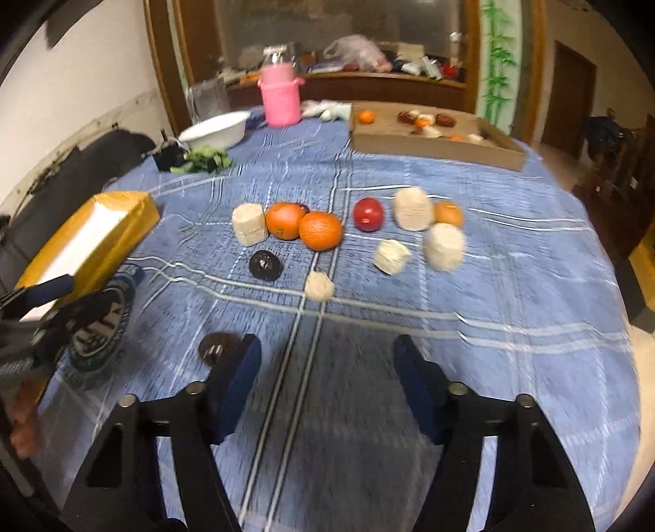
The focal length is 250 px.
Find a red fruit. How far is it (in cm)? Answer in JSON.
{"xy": [367, 213], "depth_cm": 21.2}
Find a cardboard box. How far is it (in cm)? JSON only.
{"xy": [385, 135], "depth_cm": 30.4}
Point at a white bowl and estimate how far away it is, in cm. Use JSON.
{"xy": [221, 131], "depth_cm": 37.1}
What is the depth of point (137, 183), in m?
0.44
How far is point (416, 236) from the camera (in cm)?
22.1
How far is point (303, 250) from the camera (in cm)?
22.6
